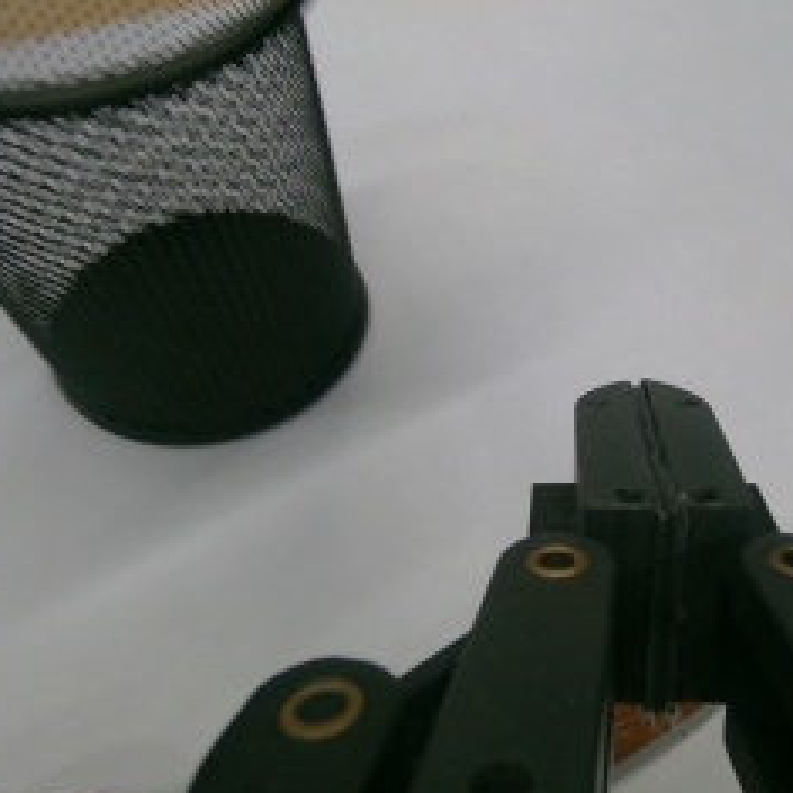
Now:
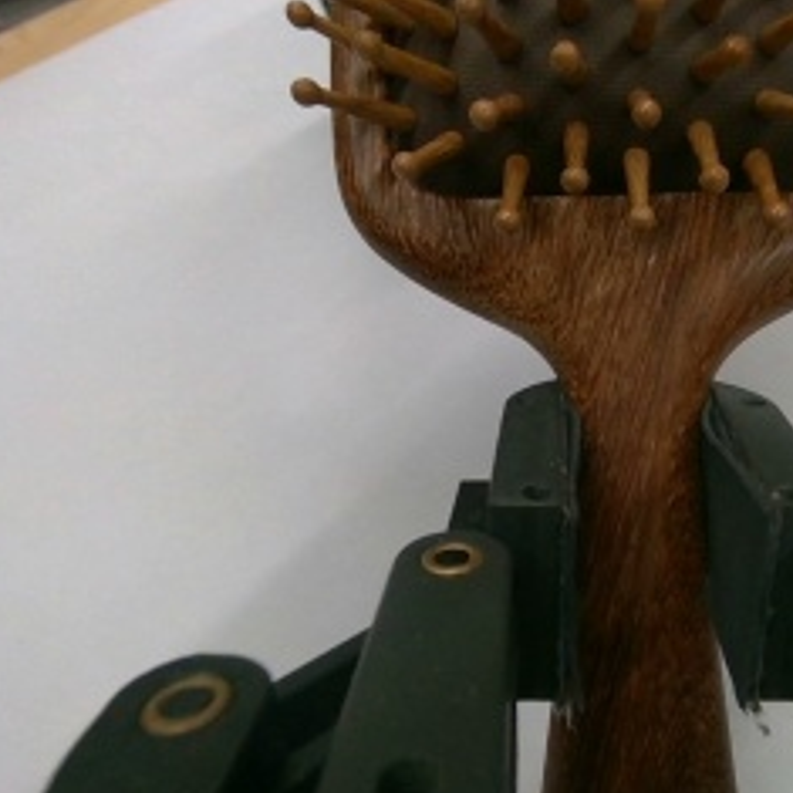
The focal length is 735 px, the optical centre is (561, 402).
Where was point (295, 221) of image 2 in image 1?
out of view
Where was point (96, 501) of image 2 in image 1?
out of view
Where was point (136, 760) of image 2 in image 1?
on the gripper
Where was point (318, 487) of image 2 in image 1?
out of view
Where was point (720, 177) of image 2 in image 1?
out of view
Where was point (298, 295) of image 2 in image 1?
out of view
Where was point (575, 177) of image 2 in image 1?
out of view
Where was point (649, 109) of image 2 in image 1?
out of view
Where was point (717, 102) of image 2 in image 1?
out of view
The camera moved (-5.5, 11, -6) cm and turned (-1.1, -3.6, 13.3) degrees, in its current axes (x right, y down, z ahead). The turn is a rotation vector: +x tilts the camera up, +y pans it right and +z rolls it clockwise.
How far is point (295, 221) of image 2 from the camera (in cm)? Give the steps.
Same point in image 1: out of view, so can't triangulate
Estimated depth ≈ 24.2 cm
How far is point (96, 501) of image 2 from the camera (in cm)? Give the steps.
Same point in image 1: out of view, so can't triangulate
Estimated depth ≈ 18.9 cm
